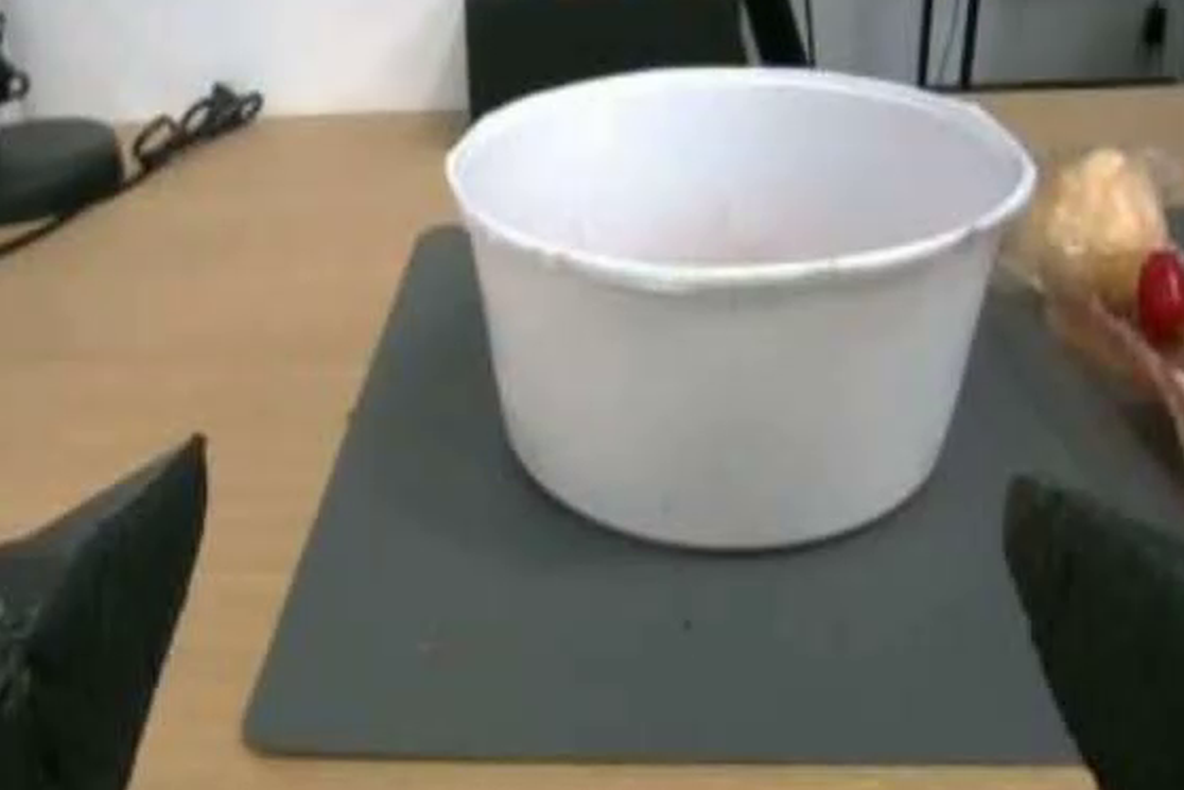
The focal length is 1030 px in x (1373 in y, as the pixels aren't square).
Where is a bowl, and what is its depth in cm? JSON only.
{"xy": [735, 311], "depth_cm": 32.9}
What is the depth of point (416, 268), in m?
0.61
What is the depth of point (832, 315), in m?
0.33
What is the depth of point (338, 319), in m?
0.57
